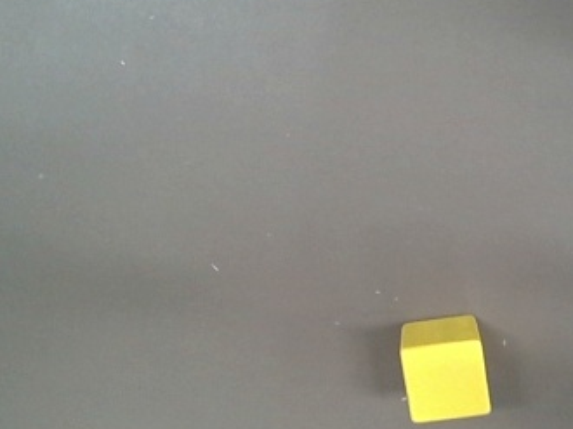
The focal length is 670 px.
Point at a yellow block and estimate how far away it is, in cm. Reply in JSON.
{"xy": [441, 349], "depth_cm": 40.2}
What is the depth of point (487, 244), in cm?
43.7
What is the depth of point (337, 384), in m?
0.461
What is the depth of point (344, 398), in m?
0.463
